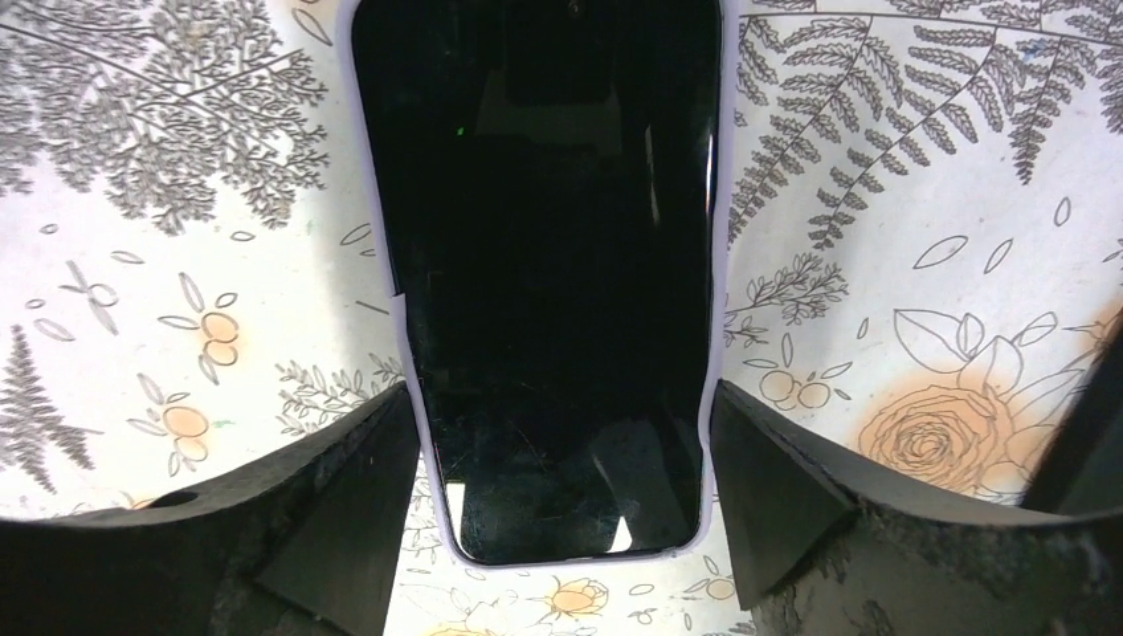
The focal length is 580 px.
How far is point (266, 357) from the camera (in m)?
0.156
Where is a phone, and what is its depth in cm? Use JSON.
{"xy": [543, 106], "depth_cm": 11.8}
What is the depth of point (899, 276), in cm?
13.7
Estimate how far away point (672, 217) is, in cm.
12.7
